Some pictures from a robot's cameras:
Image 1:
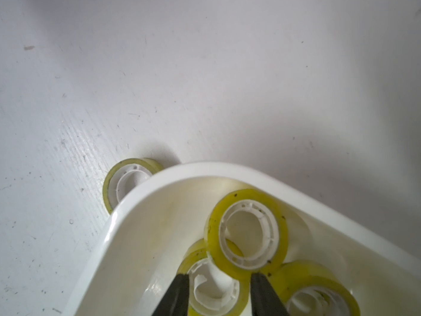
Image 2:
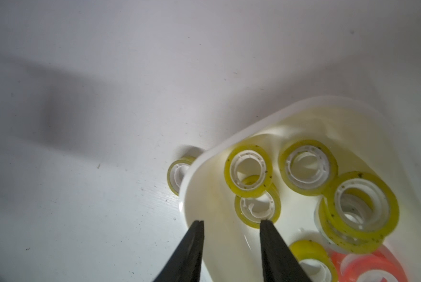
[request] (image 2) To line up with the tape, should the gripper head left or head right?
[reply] right
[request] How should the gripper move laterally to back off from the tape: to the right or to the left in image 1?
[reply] right
